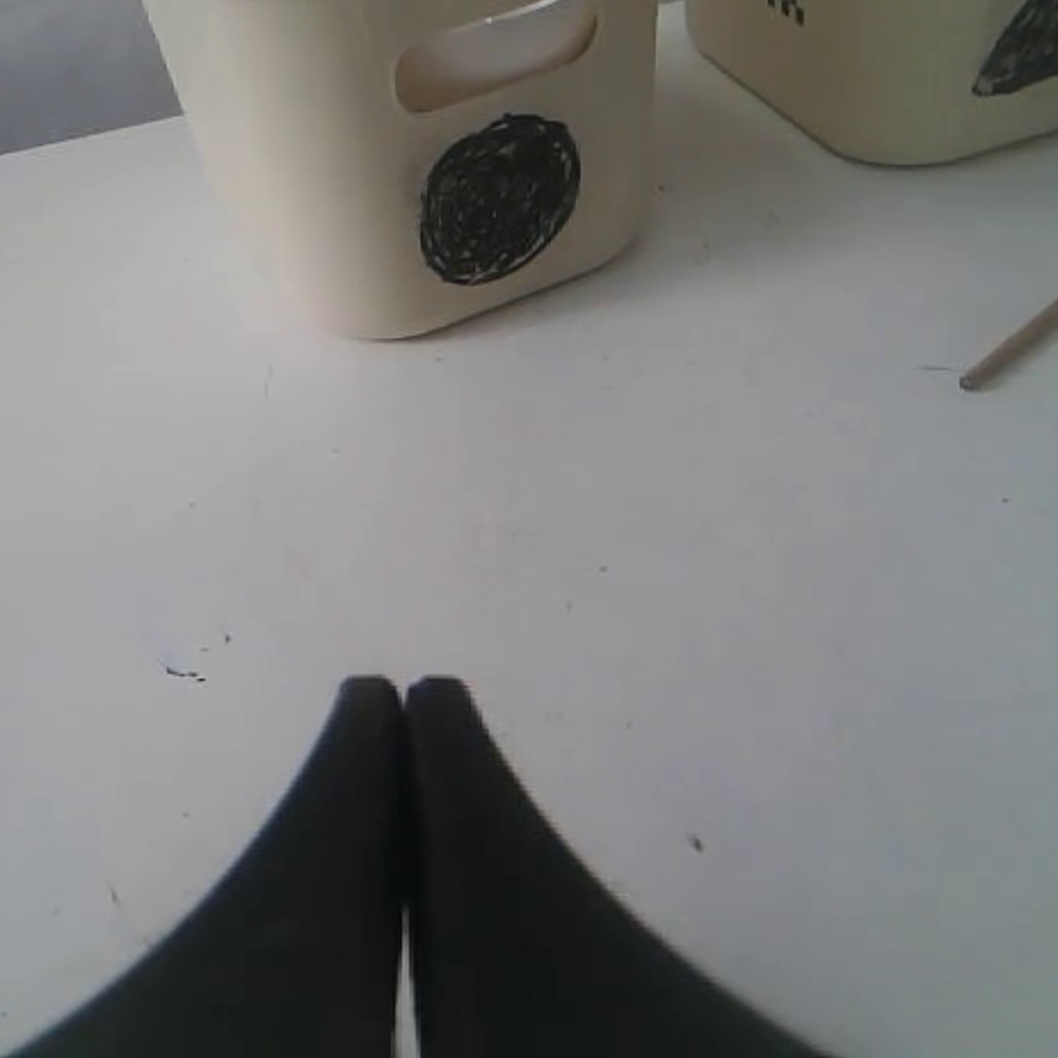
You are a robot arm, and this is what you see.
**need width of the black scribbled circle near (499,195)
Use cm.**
Approx. 6.9 centimeters.

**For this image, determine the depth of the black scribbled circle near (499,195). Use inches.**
Approx. 16.9 inches.

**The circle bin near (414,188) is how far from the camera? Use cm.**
Approx. 41.4 centimeters.

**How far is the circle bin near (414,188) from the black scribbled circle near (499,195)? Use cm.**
Approx. 3.7 centimeters.

